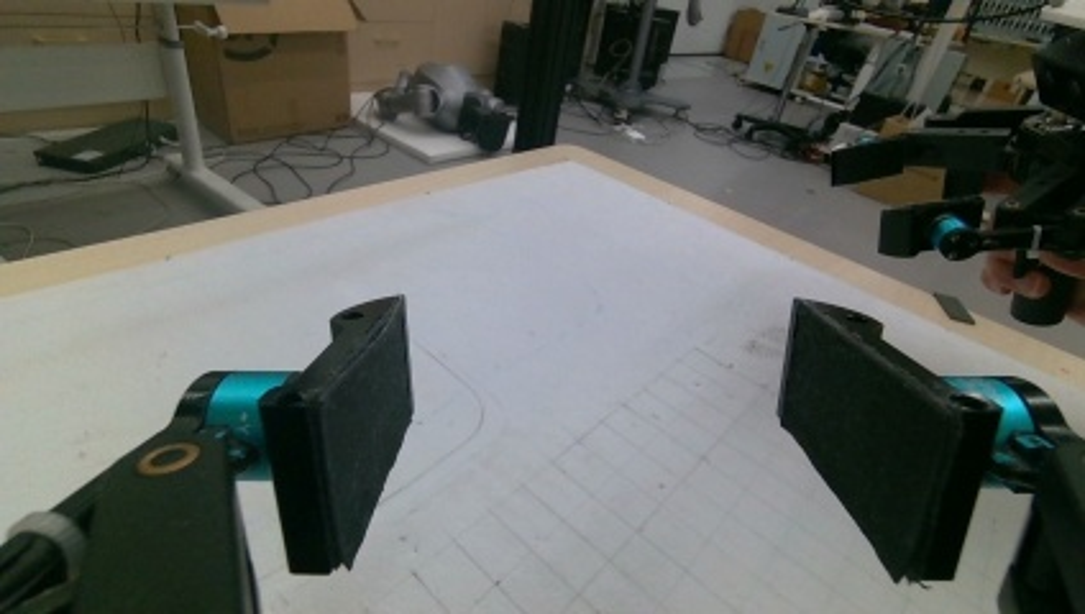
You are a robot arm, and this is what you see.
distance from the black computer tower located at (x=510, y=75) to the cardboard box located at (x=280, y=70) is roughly 134.5 cm
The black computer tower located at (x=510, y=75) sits 310.2 cm from the camera.
